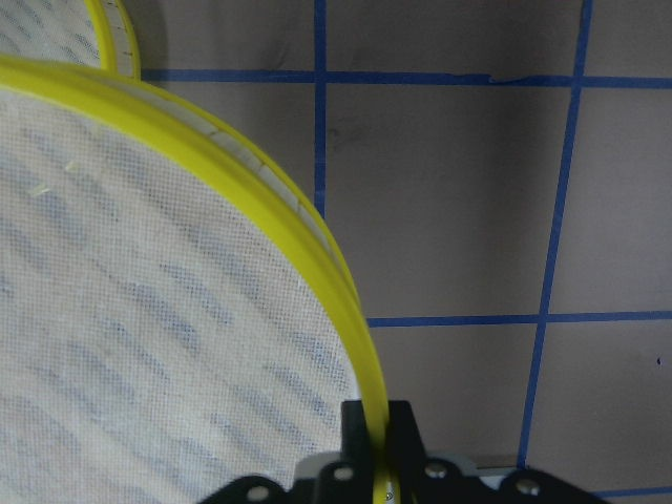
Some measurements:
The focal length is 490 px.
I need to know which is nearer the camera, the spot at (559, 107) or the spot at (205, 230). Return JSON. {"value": "spot at (205, 230)"}
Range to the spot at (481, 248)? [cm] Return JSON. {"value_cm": 48.0}
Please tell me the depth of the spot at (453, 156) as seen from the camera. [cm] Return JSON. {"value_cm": 45.2}
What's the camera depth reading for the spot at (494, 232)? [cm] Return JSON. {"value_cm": 47.6}
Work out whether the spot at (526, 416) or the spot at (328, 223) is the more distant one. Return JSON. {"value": "spot at (526, 416)"}
